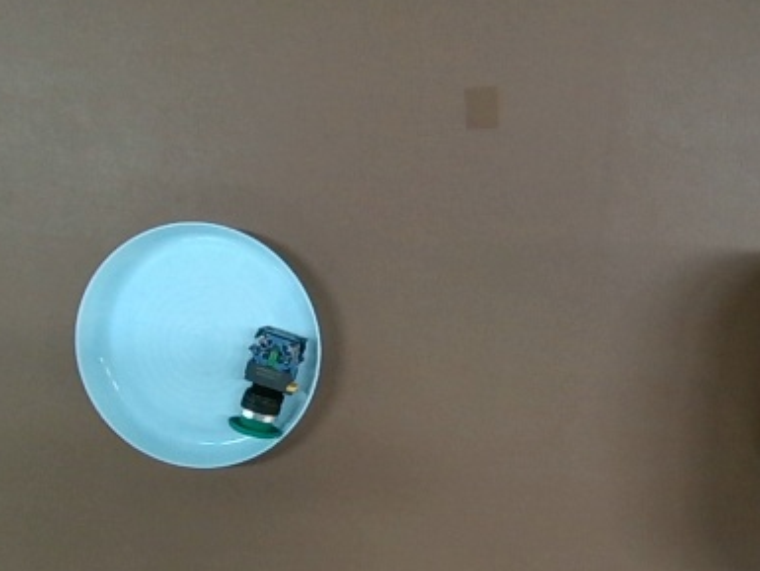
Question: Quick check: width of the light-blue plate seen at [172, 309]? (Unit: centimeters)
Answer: I'd estimate 18.4 cm.

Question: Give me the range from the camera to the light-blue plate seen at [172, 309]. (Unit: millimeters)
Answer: Depth: 583 mm.

